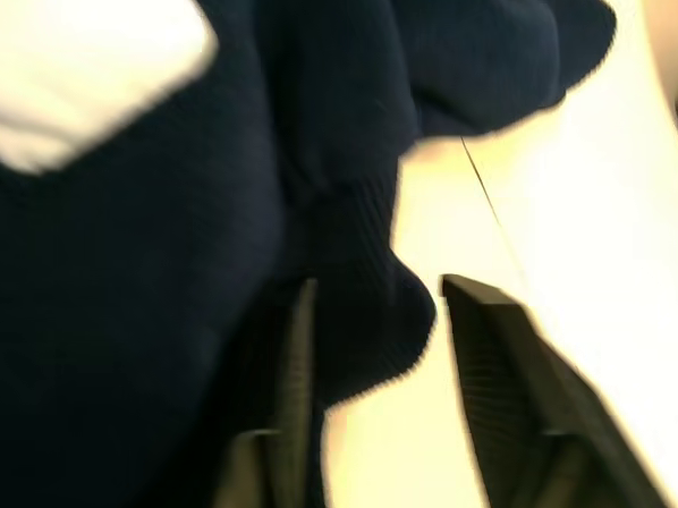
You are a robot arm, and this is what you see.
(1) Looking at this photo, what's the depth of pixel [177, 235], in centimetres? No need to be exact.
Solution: ~7 centimetres
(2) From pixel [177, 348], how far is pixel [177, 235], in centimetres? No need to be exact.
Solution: ~2 centimetres
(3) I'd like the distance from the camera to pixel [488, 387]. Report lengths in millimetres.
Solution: ~74 millimetres
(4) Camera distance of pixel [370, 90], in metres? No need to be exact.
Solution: ~0.09 metres
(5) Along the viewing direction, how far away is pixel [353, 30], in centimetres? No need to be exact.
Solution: ~9 centimetres
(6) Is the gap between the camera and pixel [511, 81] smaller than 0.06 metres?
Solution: no
